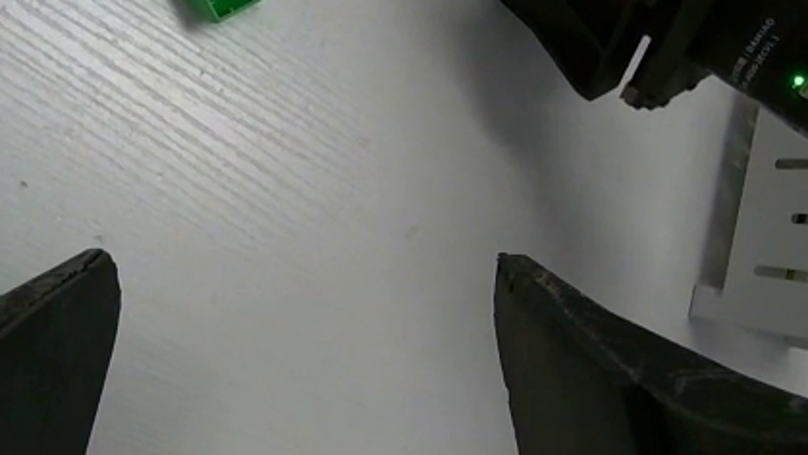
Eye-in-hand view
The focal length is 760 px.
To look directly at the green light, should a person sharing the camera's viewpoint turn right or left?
right

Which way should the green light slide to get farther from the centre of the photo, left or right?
right

